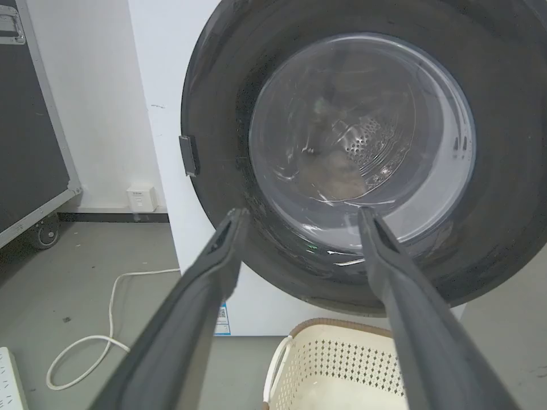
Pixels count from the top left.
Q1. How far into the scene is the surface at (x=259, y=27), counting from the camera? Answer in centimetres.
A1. ~34.5 cm

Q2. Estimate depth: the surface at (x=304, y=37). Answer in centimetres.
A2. ~35.9 cm

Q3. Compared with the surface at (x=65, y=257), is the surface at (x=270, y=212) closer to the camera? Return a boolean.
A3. true

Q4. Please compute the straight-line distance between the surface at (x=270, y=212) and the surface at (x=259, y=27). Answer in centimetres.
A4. ~27.6 cm

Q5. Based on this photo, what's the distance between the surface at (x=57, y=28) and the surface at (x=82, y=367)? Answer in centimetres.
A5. ~98.4 cm

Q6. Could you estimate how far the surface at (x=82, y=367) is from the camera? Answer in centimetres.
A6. ~65.5 cm

